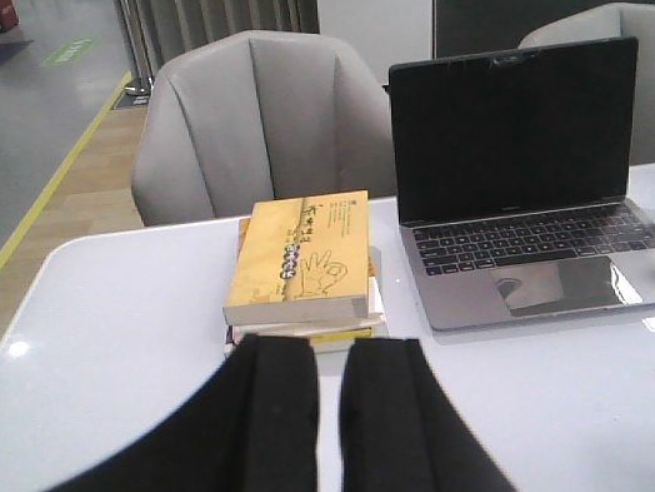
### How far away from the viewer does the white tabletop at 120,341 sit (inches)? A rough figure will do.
approx. 27in

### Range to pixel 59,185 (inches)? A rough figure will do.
approx. 112in

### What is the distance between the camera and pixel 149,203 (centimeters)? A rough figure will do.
approx. 100cm

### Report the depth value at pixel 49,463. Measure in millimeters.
approx. 551mm

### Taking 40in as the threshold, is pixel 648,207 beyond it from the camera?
no

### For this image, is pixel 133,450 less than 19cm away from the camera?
yes

